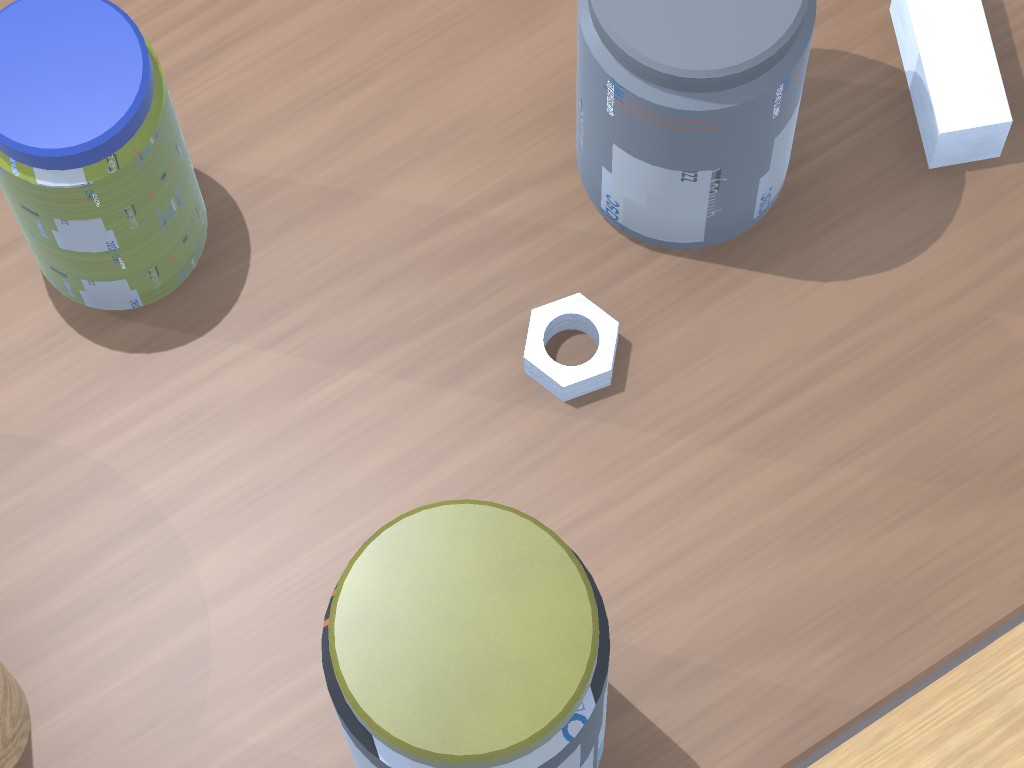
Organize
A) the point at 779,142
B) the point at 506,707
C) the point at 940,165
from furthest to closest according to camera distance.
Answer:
the point at 940,165, the point at 779,142, the point at 506,707

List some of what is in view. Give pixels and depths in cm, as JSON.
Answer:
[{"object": "nut", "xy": [567, 319], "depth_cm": 102.7}]

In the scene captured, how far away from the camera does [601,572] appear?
1.007m

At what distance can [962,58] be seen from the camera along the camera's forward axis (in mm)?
1034

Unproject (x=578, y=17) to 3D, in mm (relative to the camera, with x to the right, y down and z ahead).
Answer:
(22, -123, 939)

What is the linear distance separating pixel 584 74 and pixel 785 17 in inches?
3.16

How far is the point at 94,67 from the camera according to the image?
918 millimetres

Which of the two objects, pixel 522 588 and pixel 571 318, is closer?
pixel 522 588

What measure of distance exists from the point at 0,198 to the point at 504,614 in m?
0.317

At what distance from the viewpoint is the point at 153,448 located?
1.025 meters

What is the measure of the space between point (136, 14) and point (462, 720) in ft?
1.213

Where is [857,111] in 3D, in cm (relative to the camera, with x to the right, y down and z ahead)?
(13.1, -10.3, 106.4)

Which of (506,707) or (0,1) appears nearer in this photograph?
(506,707)

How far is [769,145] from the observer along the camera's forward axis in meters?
0.977

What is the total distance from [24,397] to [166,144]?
0.135 m

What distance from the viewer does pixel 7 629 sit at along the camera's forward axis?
100.4 centimetres

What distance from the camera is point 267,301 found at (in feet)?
3.423

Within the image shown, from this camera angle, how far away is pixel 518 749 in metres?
0.835
